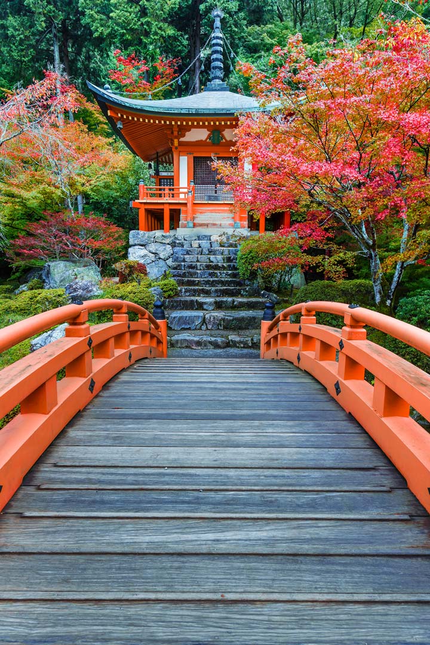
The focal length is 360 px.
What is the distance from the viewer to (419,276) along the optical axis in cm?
812

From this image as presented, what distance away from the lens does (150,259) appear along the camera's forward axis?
1130cm

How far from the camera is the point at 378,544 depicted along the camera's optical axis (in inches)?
54.6

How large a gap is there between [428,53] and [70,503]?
20.9ft

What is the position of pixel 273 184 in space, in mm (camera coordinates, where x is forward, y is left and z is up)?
(6711, -1083, 2571)

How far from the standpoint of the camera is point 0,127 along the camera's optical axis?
24.8 ft

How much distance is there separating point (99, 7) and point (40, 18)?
2.95m

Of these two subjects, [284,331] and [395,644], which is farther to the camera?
[284,331]

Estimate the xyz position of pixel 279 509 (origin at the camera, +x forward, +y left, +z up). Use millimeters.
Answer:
(1561, -280, -807)

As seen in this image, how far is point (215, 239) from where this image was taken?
11695 millimetres

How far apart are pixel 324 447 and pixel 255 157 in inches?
208

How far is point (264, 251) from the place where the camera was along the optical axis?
8.88m

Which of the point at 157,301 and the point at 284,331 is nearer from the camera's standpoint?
the point at 284,331

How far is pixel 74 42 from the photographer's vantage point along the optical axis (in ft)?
63.2

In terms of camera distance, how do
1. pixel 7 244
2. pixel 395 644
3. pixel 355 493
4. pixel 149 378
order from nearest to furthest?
pixel 395 644, pixel 355 493, pixel 149 378, pixel 7 244

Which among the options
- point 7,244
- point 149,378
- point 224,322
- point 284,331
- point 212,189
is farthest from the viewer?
point 212,189

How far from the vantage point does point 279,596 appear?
1174 mm

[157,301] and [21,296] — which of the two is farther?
[21,296]

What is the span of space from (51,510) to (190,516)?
597 mm

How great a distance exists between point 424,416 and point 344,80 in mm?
5309

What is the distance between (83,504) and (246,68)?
6.81m

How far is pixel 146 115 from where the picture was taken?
1193 centimetres

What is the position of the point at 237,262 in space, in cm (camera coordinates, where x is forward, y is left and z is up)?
(992, -63, 165)
